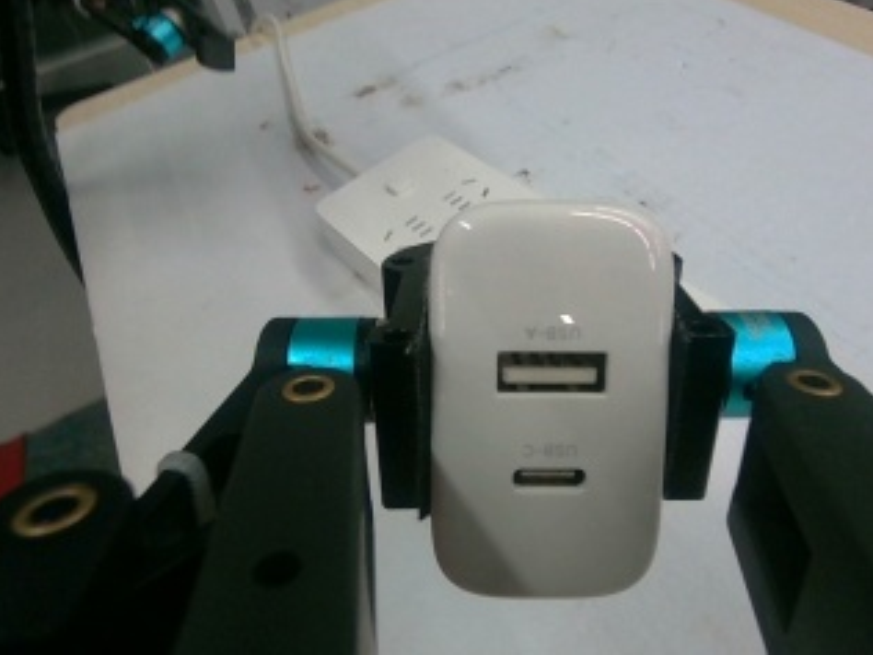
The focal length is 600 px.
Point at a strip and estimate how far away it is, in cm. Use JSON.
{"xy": [426, 200], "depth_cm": 31.7}
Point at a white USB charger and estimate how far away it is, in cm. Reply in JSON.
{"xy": [545, 407], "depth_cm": 9.0}
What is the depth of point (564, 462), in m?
0.091
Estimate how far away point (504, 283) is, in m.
0.088
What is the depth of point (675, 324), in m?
0.092
